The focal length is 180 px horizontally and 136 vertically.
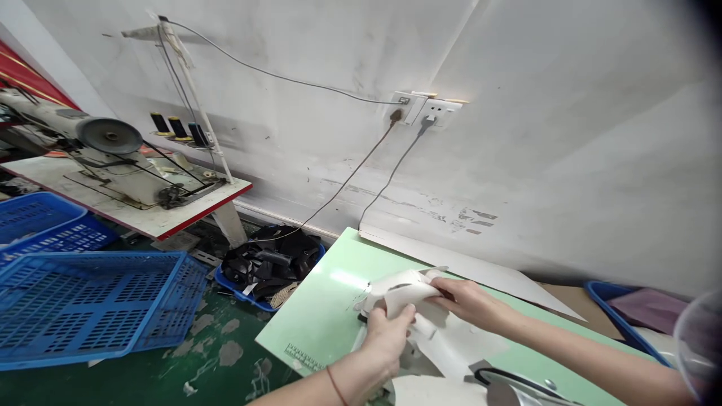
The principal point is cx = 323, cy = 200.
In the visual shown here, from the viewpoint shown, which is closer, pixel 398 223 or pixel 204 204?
pixel 204 204

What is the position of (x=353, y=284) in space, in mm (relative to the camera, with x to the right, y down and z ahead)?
(98, 368, 586)

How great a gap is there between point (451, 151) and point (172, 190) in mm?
1097

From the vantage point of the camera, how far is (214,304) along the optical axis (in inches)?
44.57

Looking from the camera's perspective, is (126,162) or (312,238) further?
(312,238)

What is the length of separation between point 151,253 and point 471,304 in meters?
1.388

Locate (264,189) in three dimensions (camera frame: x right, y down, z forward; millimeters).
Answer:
(-381, -101, 1137)

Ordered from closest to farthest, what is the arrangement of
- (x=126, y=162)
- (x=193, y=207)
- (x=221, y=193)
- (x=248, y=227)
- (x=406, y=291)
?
(x=406, y=291), (x=126, y=162), (x=193, y=207), (x=221, y=193), (x=248, y=227)

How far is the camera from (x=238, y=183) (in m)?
0.927

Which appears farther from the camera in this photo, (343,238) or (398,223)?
(398,223)

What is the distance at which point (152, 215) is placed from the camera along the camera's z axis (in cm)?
70.2

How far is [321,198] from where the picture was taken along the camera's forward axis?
3.165 feet

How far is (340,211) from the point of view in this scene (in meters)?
1.001

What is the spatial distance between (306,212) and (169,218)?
0.667 metres

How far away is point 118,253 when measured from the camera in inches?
38.15

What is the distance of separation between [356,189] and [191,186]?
0.812 meters

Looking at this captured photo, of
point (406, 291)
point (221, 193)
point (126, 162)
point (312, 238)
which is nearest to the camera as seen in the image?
point (406, 291)

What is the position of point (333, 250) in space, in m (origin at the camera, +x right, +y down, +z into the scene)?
(0.039, 0.253, 0.681)

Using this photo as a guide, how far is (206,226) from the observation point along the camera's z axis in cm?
155.8

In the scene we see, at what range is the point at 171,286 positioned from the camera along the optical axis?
861 mm

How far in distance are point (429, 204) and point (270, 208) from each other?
99.7 centimetres

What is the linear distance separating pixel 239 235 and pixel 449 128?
4.422 feet

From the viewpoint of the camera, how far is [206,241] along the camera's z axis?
4.924 feet
